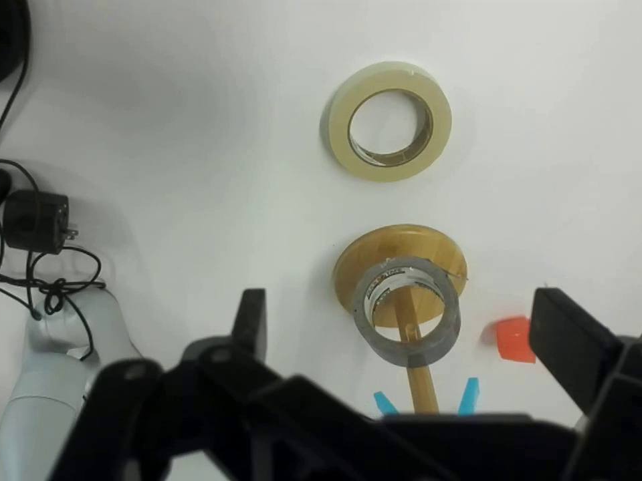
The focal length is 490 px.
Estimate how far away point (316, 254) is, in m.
0.601
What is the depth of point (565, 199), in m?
0.550
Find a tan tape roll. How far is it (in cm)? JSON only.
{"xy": [388, 75], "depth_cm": 44.7}
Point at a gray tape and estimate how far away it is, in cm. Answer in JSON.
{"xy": [405, 271], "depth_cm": 50.7}
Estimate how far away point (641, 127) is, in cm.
49.8
